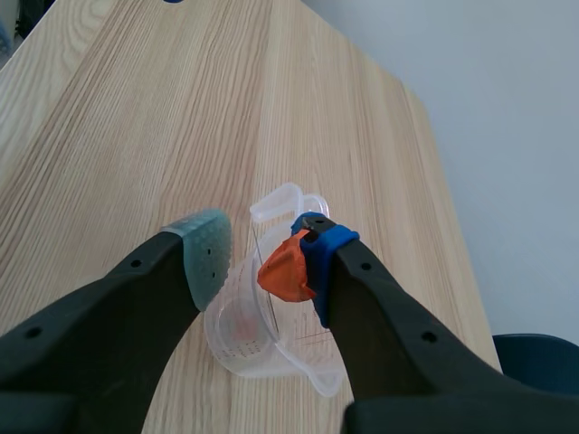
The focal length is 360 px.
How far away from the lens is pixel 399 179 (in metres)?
0.534

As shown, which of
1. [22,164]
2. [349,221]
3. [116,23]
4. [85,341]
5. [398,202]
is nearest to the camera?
[85,341]

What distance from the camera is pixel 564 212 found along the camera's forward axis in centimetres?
84.1

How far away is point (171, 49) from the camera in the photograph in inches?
14.04

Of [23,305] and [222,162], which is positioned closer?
[23,305]

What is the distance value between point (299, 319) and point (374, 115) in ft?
1.331

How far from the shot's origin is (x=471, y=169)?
3.078 ft

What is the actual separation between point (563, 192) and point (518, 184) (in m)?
0.093

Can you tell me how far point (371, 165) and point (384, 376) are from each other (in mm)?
451

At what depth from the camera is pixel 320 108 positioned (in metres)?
0.487

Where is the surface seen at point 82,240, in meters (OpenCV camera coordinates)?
(-0.137, 0.016, 0.227)

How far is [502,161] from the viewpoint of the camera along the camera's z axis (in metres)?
0.888

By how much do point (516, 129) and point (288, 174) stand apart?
2.416 feet

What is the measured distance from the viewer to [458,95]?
35.56 inches

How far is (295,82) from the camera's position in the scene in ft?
1.561

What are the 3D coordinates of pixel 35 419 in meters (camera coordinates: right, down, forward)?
(-0.034, 0.027, 0.046)

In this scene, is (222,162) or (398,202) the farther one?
(398,202)

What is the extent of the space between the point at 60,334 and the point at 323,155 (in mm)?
396

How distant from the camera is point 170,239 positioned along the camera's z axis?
0.098m

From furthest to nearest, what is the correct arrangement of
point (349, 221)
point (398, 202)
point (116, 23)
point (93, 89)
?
point (398, 202)
point (349, 221)
point (116, 23)
point (93, 89)

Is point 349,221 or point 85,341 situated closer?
point 85,341

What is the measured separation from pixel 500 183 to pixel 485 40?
1.160 ft

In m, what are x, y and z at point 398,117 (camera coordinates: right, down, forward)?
(0.188, -0.177, 0.643)
